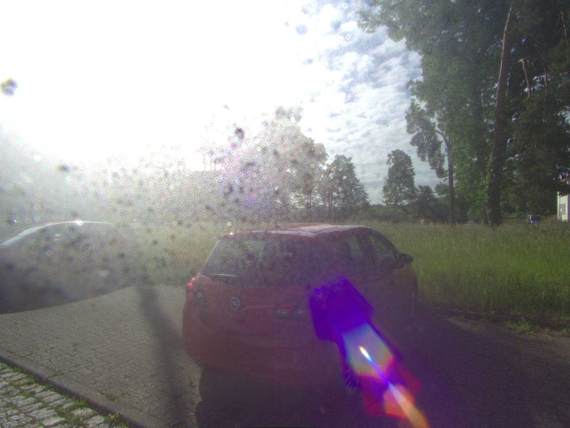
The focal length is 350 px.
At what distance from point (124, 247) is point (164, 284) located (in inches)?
78.2

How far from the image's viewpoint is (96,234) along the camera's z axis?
398 inches

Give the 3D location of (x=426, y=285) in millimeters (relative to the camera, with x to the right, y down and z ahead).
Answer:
(2459, 1200, 6110)

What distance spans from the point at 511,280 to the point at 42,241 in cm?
925

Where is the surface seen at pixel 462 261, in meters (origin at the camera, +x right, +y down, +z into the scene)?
(3.39, 0.86, 6.72)

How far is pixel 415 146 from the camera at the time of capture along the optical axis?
44984 millimetres

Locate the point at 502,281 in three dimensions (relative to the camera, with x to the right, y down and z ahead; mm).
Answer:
(3483, 1046, 5651)

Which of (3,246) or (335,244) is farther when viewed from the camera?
(3,246)

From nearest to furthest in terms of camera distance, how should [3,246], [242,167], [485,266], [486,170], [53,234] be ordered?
[485,266] < [3,246] < [53,234] < [486,170] < [242,167]

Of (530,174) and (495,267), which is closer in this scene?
(495,267)

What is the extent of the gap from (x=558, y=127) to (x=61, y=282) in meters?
20.6

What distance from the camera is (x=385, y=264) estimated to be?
4.19 meters

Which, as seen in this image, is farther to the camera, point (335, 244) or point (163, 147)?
point (163, 147)

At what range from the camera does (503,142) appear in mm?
20756

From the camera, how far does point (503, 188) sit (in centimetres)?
2539

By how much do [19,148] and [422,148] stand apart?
52078 millimetres

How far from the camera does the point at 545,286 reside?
5.49 metres

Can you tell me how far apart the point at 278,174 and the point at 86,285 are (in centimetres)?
5807

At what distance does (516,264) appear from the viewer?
598 centimetres

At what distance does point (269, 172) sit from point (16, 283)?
4595cm

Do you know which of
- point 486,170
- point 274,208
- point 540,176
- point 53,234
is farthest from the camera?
point 274,208

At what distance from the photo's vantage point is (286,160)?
60.1 m

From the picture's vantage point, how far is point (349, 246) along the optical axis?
3.25m
